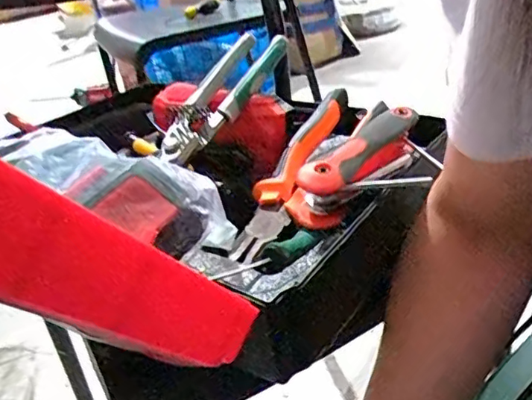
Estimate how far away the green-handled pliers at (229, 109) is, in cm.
43.8
